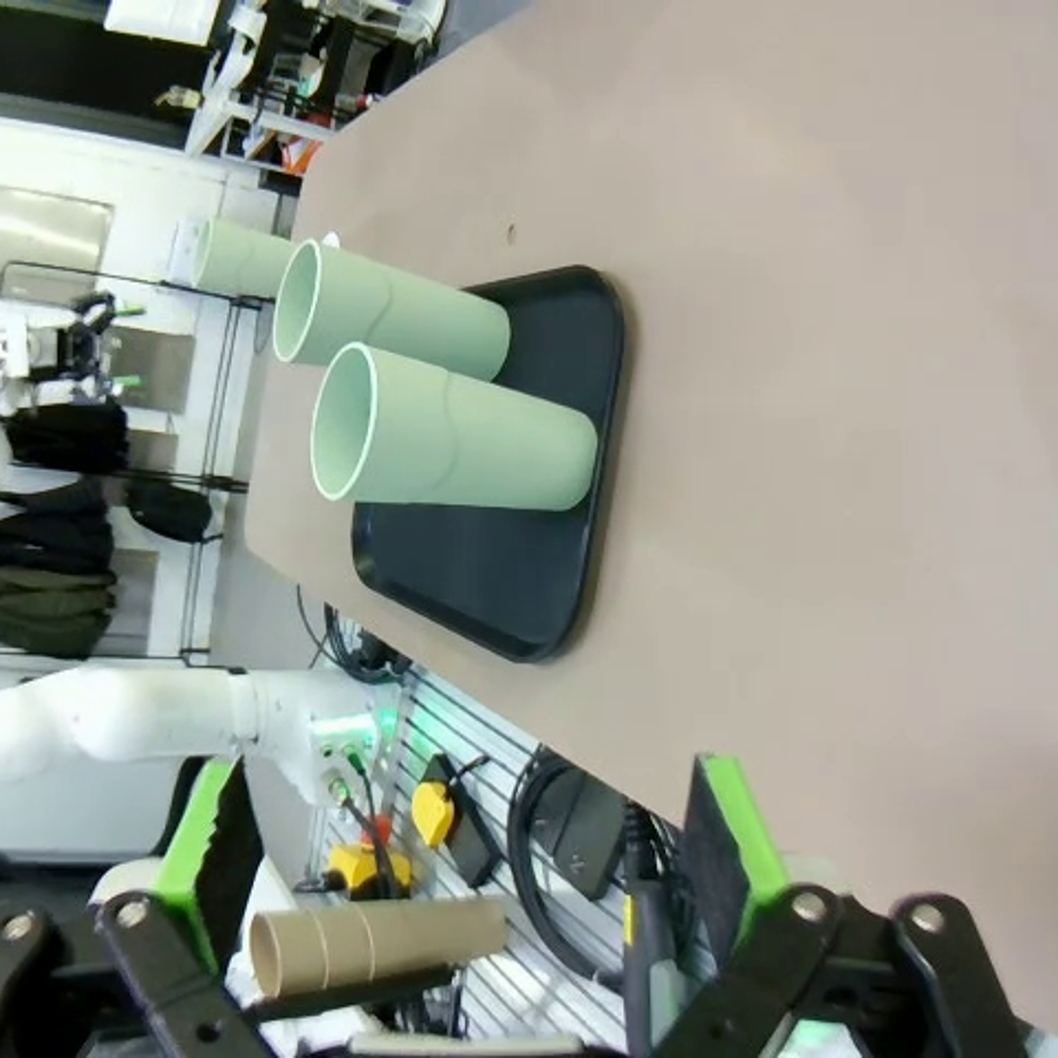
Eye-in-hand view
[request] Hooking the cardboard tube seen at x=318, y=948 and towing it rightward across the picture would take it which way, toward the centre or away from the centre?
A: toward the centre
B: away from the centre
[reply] A
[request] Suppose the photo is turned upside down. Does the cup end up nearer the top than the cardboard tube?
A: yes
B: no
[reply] B
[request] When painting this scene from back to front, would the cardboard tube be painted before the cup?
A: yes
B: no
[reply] A
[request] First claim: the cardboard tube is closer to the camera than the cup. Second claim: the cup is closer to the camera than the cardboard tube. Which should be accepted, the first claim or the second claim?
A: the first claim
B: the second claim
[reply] B
